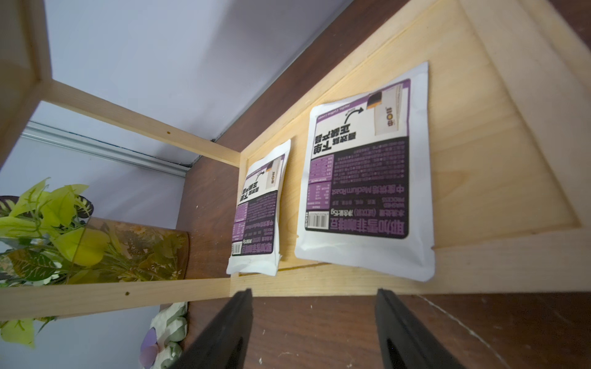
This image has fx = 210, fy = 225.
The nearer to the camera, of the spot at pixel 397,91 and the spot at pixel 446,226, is the spot at pixel 446,226.
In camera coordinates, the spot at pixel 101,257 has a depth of 356 millimeters.
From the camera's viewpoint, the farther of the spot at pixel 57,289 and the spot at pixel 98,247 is the spot at pixel 98,247.
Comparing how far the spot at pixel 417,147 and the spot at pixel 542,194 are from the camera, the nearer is the spot at pixel 542,194.
